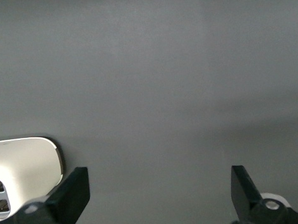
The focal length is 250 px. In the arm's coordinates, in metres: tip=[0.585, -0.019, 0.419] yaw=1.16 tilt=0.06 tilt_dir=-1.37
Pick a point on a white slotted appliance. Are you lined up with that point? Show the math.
White slotted appliance: at (10, 169)
Where the gripper would land: (181, 93)
Offset right in the picture: about -0.318 m
Offset up in the picture: about -0.119 m
Picture right, in the arm's axes = (cos(yaw), sin(yaw)) = (cos(1.16), sin(1.16)) = (0.399, 0.917)
Picture up, in the arm's axes = (-sin(yaw), cos(yaw)) = (-0.917, 0.399)
Move = offset right * picture right + offset up * picture up = -0.318 * (0.399, 0.917) + (-0.119) * (-0.917, 0.399) = (-0.018, -0.339) m
New position = tip + move = (0.585, -0.019) + (-0.018, -0.339) = (0.567, -0.358) m
Distance to move = sqrt((-0.018)^2 + (-0.339)^2) = 0.339 m
Lined up (within 0.02 m)? 0.339 >= 0.02, so no
